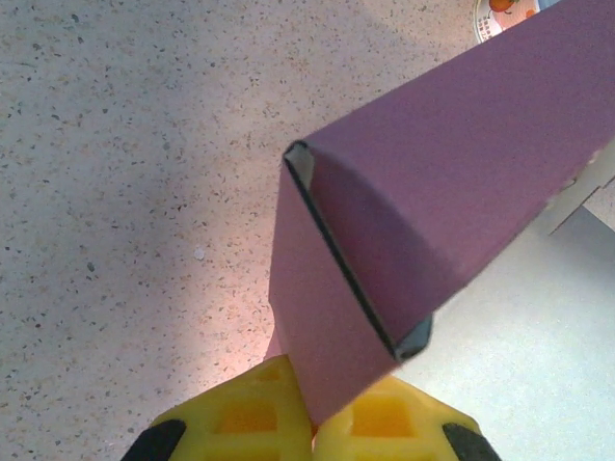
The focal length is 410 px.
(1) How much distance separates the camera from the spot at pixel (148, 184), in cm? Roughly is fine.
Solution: 25 cm
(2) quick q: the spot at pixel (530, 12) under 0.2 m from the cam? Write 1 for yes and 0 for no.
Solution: 0
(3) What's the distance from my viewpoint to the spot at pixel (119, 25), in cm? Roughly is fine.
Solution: 24 cm
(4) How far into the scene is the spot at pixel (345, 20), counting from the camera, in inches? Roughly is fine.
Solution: 12 in
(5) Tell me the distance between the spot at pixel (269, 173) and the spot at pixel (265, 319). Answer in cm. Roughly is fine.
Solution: 10 cm
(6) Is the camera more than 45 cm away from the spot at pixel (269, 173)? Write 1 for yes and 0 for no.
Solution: 0
